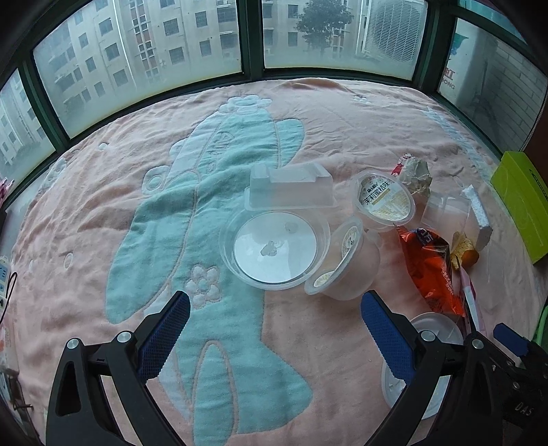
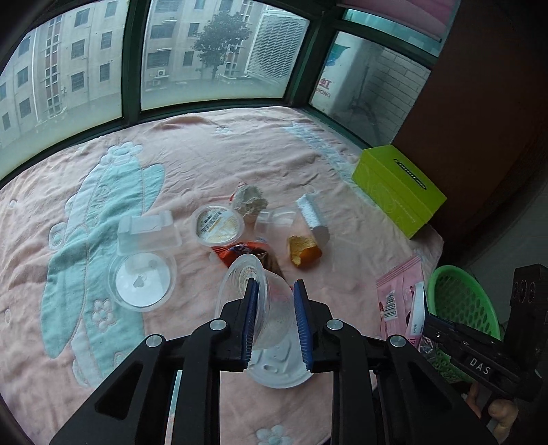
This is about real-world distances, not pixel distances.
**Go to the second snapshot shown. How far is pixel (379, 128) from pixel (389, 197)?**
roughly 91.0 cm

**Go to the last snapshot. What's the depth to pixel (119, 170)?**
roughly 31.2 cm

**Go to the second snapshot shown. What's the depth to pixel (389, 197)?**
roughly 40.2 cm

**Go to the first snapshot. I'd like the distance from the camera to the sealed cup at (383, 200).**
roughly 18.4 cm

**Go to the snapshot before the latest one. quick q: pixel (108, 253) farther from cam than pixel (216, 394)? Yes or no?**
yes

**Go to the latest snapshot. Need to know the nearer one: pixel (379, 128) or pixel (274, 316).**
pixel (274, 316)

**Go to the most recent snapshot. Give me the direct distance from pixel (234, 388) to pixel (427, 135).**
roughly 62.3 cm

